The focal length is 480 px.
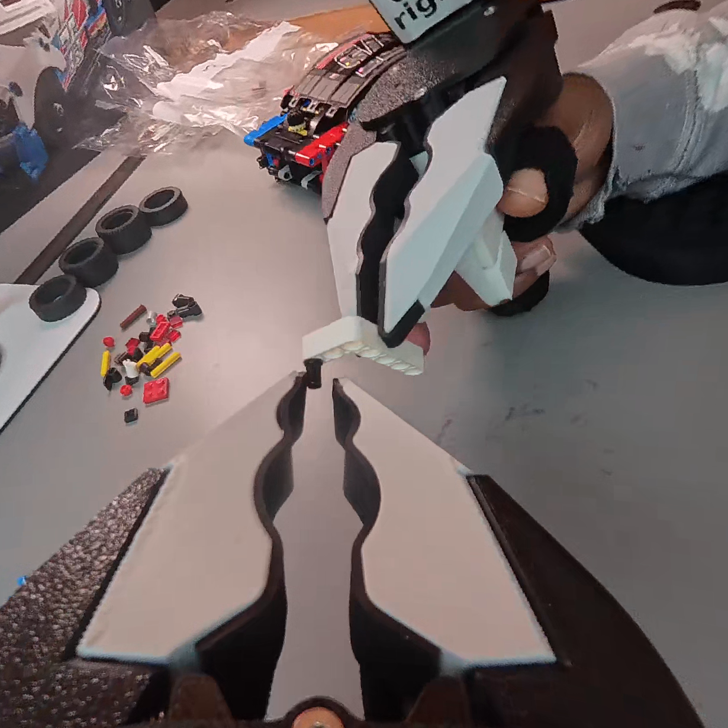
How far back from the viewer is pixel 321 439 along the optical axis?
25.2cm

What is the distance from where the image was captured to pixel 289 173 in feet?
1.398

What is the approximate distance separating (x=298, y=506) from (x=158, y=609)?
0.169m

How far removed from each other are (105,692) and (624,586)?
0.619 ft

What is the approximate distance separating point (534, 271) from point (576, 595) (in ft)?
0.667

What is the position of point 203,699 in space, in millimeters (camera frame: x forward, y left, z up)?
(51, 20, -41)

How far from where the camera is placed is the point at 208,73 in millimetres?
558

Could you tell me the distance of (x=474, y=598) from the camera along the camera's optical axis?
0.226 ft

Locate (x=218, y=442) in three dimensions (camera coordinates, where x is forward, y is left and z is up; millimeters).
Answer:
(101, 33, -18)

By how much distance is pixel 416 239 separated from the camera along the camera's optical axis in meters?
0.153

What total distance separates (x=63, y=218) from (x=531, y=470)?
1.736 ft

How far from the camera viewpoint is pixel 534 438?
231mm

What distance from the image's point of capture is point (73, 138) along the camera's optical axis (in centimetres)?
57.1

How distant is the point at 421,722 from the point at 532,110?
0.573ft

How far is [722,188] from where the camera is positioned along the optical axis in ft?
0.978

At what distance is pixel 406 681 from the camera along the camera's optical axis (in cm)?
6.7

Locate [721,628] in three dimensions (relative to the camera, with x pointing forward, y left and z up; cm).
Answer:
(16.6, -12.4, -9.4)
